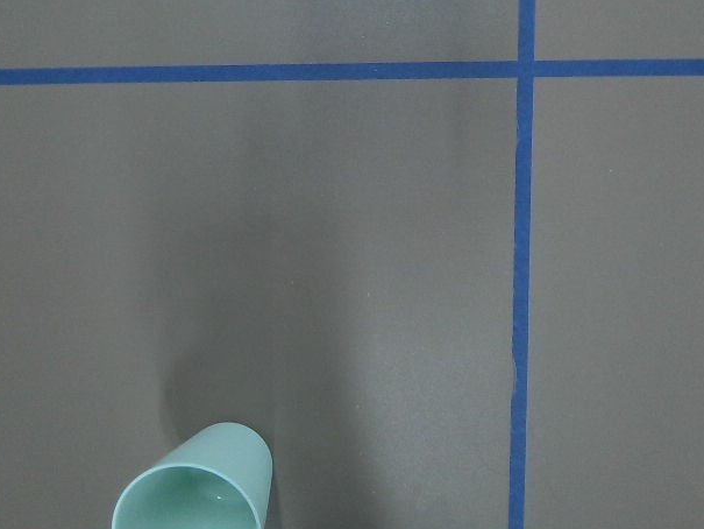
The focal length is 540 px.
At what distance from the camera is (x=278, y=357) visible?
350 millimetres

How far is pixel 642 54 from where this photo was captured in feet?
1.06

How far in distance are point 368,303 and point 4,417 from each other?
257mm

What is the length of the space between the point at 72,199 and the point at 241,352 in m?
0.15

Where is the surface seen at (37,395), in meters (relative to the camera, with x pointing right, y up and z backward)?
(-0.209, -0.087, -0.361)

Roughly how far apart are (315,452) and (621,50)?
31.8 cm

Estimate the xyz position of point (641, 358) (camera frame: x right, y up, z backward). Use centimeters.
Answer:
(18.4, -5.9, -33.8)

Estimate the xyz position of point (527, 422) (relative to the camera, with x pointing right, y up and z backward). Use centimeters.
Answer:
(11.3, -10.2, -34.5)

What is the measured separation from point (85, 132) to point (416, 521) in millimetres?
332

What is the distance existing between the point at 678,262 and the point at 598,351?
0.07 m

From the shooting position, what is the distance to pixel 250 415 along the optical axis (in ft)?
1.16

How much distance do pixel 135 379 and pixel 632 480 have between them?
330 mm

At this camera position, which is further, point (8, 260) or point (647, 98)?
point (8, 260)

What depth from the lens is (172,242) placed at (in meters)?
0.35

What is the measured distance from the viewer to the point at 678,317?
1.098ft

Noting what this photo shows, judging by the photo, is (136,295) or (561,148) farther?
(136,295)

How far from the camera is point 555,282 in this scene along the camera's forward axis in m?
0.34

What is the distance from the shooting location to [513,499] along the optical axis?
0.35 meters

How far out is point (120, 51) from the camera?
0.34 metres

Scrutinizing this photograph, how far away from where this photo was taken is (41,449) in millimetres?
363
